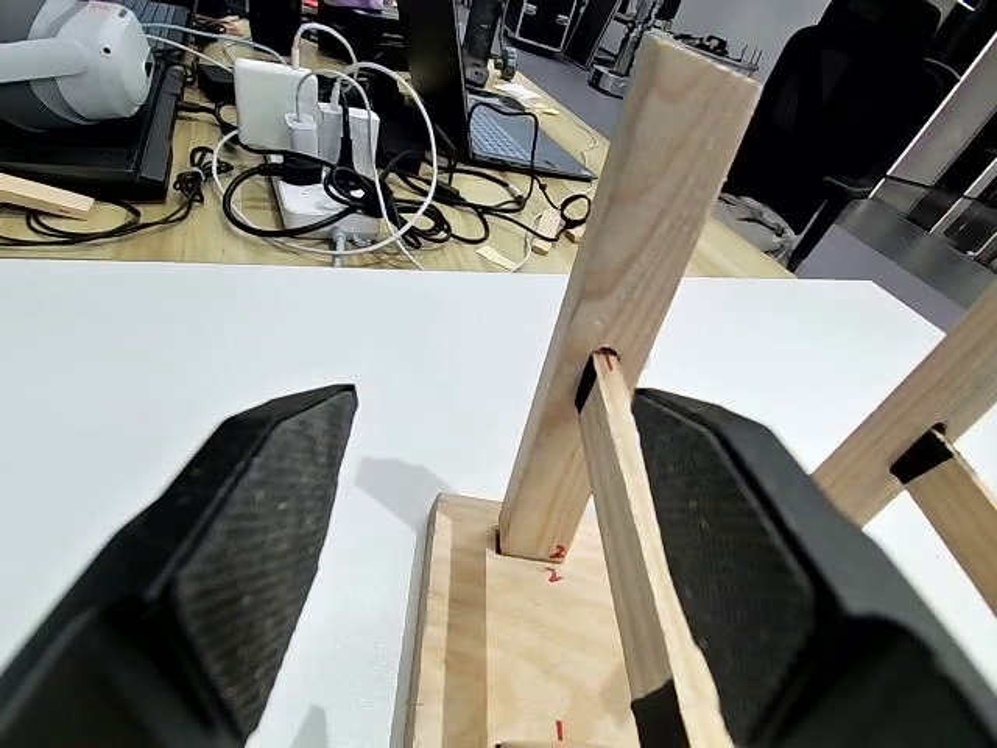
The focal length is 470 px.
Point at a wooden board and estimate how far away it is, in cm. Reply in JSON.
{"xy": [687, 108], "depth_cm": 12.4}
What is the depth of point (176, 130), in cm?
56.0
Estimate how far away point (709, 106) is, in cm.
12.5
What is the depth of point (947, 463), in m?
0.18
